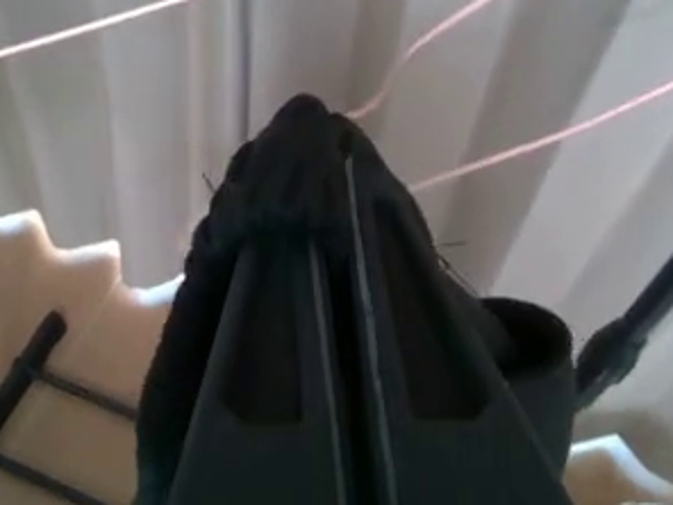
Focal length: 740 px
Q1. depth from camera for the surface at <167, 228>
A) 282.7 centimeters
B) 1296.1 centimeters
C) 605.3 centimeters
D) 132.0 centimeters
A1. D

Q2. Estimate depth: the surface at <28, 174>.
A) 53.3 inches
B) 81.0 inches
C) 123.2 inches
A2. A

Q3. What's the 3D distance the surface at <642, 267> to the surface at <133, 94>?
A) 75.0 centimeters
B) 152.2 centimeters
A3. A

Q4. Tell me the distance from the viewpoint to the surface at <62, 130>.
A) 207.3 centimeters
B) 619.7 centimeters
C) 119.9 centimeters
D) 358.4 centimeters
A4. C

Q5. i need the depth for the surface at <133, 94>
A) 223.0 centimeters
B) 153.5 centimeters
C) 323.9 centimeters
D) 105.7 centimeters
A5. D

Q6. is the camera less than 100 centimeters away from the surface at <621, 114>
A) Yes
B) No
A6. A

